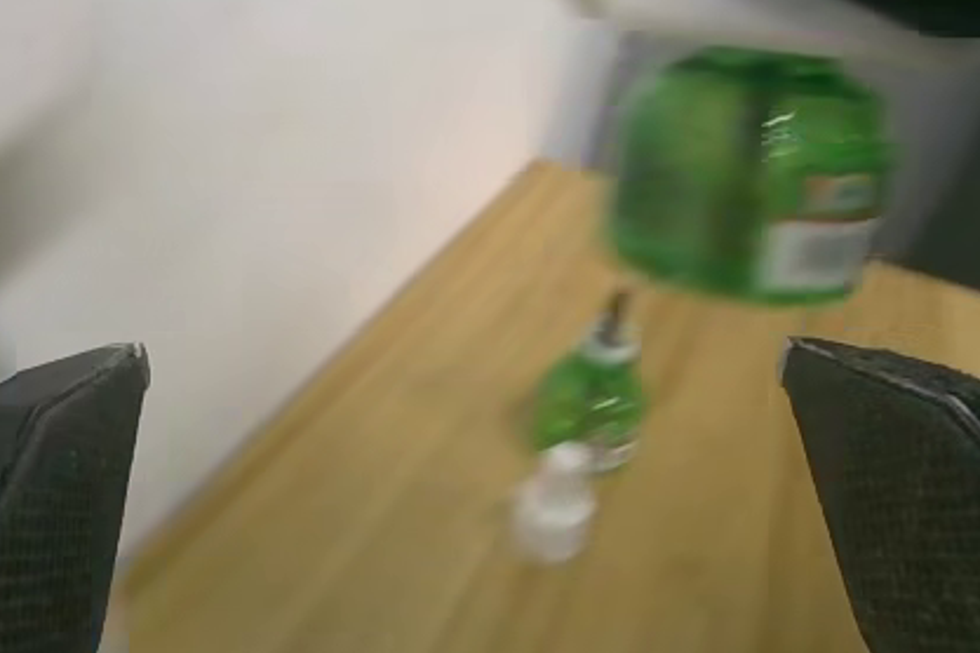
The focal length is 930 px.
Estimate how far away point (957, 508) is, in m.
0.07
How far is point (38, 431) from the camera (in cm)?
7.4
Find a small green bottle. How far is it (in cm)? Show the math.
Pixel: (593, 400)
Edge pixels: (555, 366), (645, 390)
Span in pixels = sqrt((645 - 555)^2 + (390 - 366)^2) = 93 px
Real span: about 4.0 cm
Depth = focal length * real span / span in pixels = 930 * 4.0 / 93 = 40.0 cm
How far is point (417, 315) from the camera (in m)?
0.49
